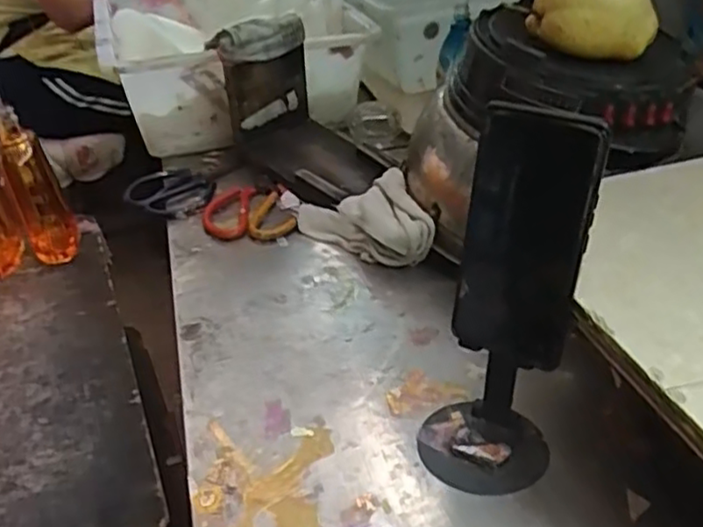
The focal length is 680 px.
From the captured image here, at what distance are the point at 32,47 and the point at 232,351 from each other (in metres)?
1.088

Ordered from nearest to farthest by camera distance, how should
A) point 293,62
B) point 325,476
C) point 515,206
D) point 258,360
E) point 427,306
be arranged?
point 515,206
point 325,476
point 258,360
point 427,306
point 293,62

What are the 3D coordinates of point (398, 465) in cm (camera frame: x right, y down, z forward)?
(3.3, 14.3, 48.5)

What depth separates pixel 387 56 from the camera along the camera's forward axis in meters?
0.994

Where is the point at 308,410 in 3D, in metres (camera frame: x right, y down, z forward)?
(-0.034, 0.116, 0.536)

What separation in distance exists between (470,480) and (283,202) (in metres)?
0.403

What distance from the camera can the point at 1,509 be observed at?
577 millimetres

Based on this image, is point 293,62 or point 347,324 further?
point 293,62

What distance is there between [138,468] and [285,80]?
1.605 feet

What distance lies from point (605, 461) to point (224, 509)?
266 millimetres

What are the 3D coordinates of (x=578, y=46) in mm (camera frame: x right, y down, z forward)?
(198, -189, 594)

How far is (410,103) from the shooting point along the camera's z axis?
1061 millimetres

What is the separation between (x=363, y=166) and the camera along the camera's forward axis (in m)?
0.828

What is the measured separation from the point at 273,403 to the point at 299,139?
1.430ft

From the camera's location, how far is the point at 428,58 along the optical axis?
39.91 inches

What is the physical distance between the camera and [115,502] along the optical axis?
1.876 ft

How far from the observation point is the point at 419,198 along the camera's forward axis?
70.5cm

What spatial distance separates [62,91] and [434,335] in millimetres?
1122

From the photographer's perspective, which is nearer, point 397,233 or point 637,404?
point 637,404

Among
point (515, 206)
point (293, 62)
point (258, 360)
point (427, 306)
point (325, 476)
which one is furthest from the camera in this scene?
point (293, 62)

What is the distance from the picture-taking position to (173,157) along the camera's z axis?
91.2cm

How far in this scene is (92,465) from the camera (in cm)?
60.5

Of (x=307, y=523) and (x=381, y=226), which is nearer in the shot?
(x=307, y=523)
